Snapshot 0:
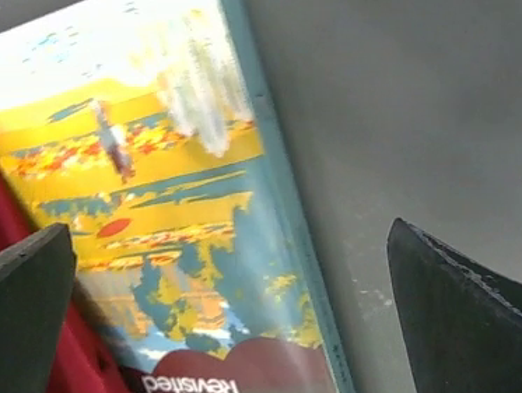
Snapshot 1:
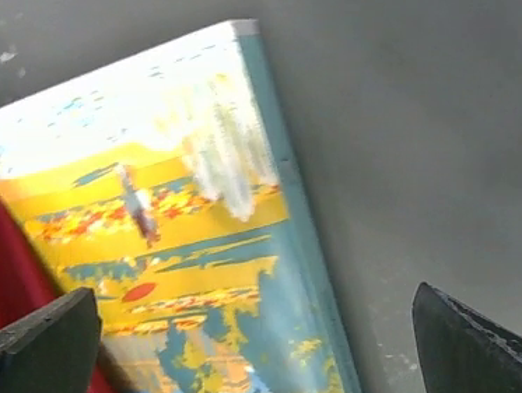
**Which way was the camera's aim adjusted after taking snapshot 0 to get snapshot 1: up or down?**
up

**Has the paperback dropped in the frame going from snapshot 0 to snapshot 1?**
yes

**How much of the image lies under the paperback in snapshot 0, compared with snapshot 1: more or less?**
more

